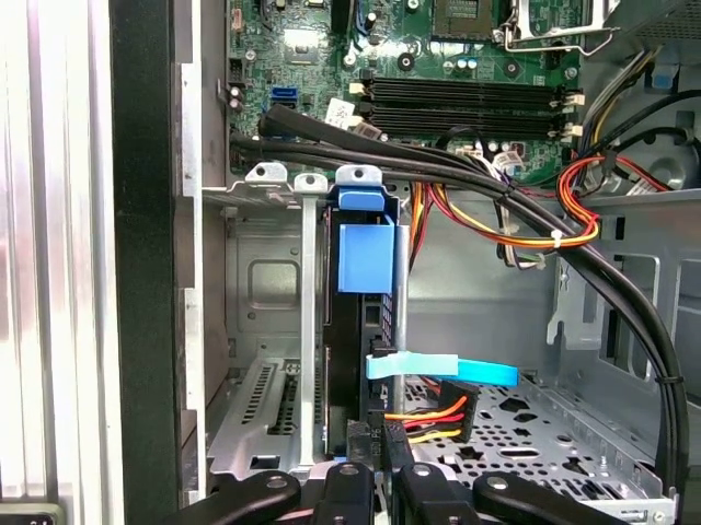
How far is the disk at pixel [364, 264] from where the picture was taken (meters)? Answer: 0.164 m.
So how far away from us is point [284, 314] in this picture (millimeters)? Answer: 320 mm.
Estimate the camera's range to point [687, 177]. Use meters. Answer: 0.323 m.
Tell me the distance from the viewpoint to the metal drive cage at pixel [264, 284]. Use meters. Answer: 0.317 m.
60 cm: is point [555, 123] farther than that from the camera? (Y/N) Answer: N.
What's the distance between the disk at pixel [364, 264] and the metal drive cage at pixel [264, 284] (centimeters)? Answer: 16.8 cm.
